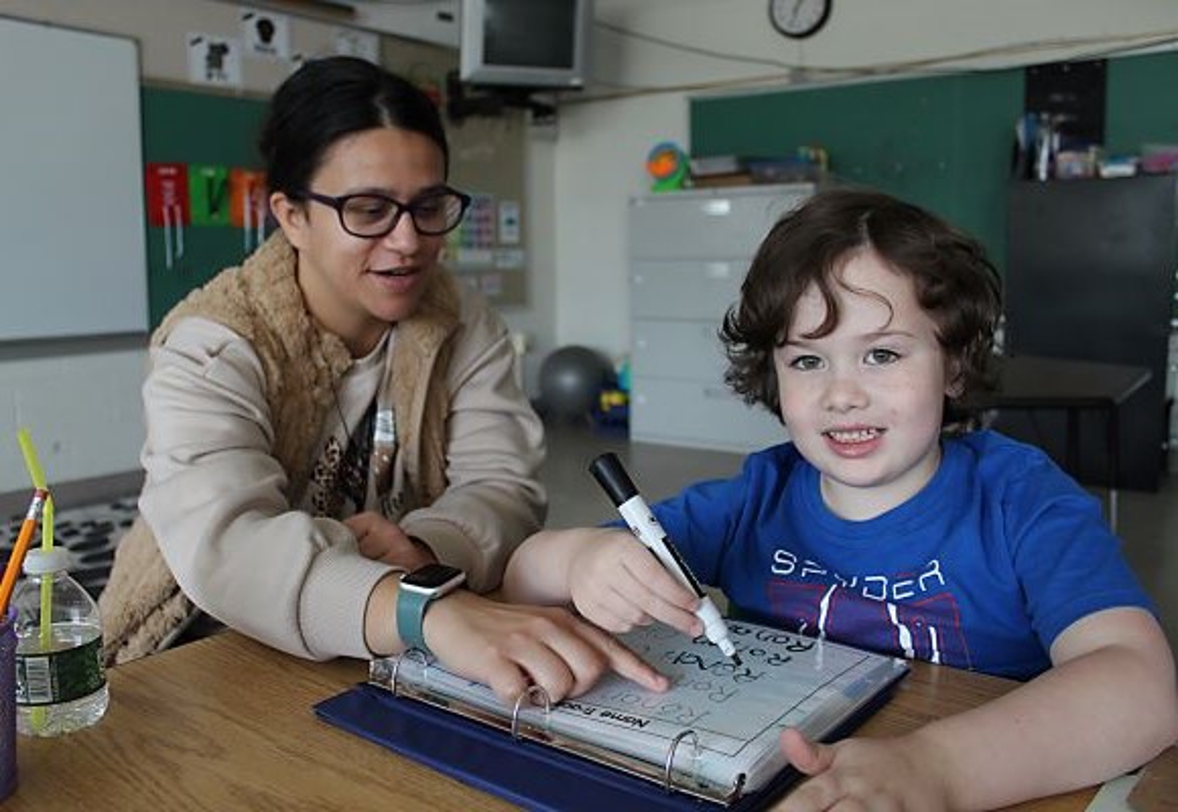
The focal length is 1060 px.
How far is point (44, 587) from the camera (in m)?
0.74
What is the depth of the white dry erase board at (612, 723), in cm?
71.8
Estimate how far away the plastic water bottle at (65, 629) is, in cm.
72.6
